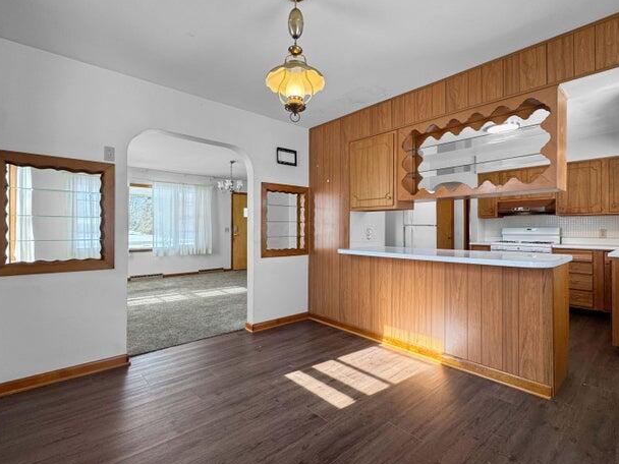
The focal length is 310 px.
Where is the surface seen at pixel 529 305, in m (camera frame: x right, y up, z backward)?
(1.63, -0.55, -2.28)

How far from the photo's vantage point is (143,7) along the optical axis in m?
1.97

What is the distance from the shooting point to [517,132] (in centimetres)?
293

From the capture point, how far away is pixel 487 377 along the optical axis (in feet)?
8.14

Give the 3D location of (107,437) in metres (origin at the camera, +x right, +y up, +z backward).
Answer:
(-1.17, -1.19, -1.80)

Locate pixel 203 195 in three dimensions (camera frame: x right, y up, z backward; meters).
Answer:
(-2.74, 0.93, -8.00)

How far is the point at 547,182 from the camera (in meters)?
2.32

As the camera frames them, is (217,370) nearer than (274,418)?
No

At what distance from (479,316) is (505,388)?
53 cm

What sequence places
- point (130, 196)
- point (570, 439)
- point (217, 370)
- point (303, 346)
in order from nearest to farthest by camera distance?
1. point (570, 439)
2. point (217, 370)
3. point (303, 346)
4. point (130, 196)

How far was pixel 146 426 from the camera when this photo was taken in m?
1.89

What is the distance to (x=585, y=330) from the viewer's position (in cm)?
369

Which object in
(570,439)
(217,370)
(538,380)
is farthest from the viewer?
(217,370)

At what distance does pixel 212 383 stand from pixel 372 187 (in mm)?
2472

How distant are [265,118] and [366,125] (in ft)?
4.06

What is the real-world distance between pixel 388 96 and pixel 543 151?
156 cm

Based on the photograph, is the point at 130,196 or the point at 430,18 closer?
the point at 430,18

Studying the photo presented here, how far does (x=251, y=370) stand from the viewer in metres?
2.65

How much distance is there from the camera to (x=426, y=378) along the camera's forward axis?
2.51m

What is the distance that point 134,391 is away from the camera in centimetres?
232

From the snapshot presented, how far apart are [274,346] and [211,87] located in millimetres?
2681

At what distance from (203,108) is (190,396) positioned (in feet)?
8.97

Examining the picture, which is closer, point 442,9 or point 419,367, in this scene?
point 442,9
